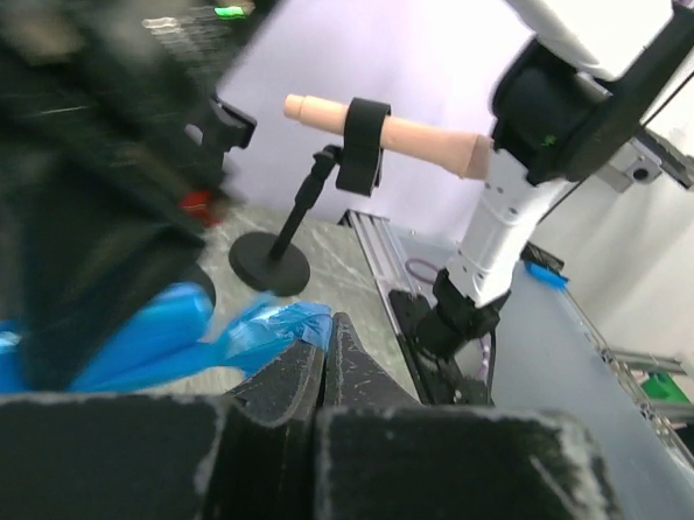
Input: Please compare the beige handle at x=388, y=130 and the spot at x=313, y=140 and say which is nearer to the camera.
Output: beige handle at x=388, y=130
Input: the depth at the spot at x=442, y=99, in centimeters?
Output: 71
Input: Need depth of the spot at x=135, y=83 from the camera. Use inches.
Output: 5
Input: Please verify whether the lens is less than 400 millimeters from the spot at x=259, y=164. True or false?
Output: False
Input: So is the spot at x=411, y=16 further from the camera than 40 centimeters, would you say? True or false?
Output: True
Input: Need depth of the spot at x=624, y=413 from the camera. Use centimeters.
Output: 77
